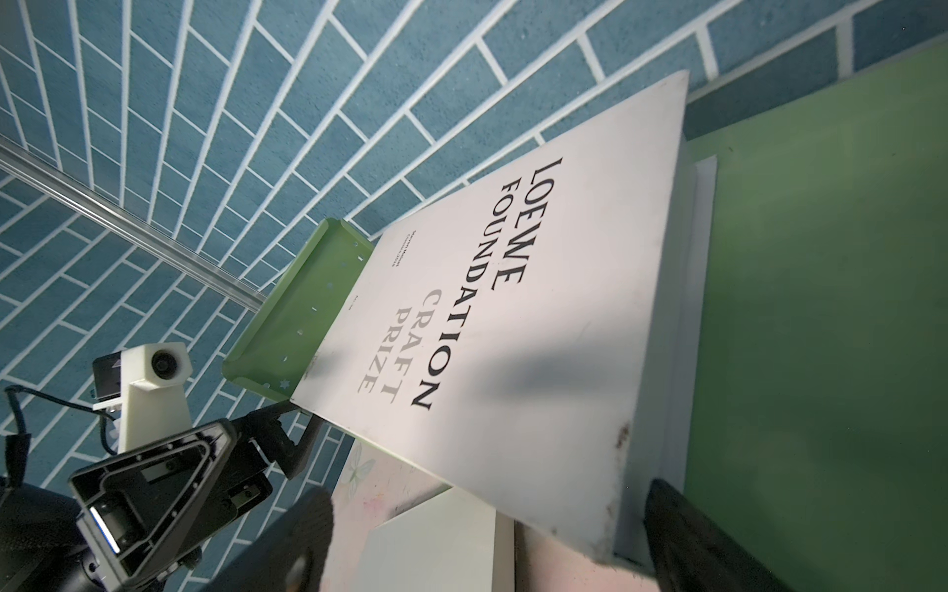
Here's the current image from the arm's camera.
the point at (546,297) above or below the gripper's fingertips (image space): above
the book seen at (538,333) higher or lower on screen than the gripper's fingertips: higher
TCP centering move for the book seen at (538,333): 23 millimetres to the right / 24 millimetres up
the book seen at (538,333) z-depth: 125 millimetres
